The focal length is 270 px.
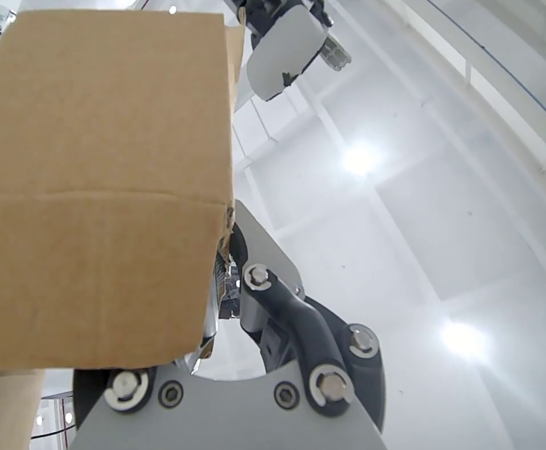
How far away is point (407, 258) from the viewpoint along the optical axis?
4070 mm

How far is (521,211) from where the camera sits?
150.41 inches

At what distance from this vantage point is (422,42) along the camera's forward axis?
4292 millimetres

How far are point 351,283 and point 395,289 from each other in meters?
0.564

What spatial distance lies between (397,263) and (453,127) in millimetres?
2132

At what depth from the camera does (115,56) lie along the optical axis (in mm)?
73

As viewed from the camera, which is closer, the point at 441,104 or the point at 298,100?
the point at 441,104

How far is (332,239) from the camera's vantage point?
4.407m

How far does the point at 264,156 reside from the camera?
4998 millimetres

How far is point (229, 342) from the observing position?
4.403 metres

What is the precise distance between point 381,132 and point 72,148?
494.0 cm

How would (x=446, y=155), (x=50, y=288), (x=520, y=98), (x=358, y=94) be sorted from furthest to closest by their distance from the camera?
(x=358, y=94) → (x=446, y=155) → (x=520, y=98) → (x=50, y=288)

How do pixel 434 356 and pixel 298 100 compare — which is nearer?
pixel 434 356

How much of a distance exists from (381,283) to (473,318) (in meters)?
1.138

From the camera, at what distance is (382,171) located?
4380 millimetres

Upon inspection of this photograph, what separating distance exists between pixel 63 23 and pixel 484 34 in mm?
5390

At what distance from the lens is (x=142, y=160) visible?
2.33 inches

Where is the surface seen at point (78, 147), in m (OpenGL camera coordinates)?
(-0.046, 0.019, -0.057)

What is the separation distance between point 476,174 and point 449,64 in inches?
67.47

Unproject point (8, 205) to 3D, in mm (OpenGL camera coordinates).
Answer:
(-57, 4, -49)

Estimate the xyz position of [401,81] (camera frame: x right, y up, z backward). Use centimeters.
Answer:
(202.8, 226.9, -442.8)

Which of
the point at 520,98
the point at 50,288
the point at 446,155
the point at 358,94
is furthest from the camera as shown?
the point at 358,94
